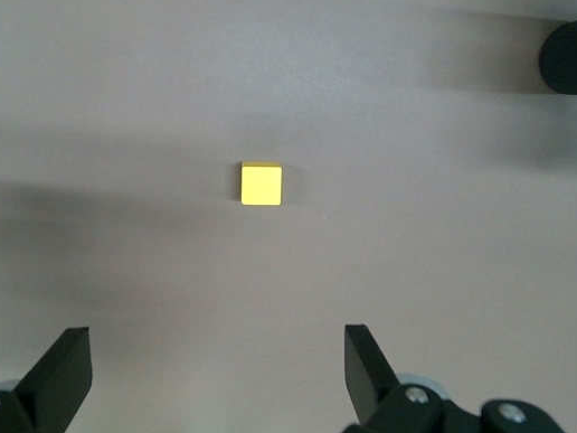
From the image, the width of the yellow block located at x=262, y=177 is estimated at 5.0 cm.
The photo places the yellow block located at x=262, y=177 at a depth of 55.1 cm.
